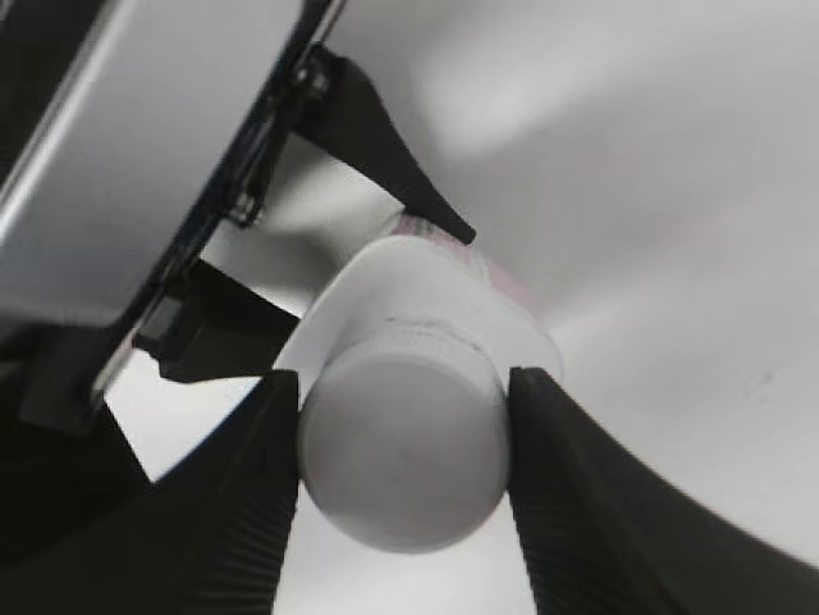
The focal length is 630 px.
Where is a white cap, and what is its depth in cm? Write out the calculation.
Location: (405, 432)
Edges: (404, 322), (404, 551)
Size in pixels = 551 - 322 = 229 px
Actual size ≈ 4.0 cm
Distance from the camera = focal length * actual size / size in pixels = 630 * 4.0 / 229 = 11.0 cm
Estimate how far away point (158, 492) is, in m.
0.08
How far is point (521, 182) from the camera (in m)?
0.22
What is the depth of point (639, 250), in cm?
22.4
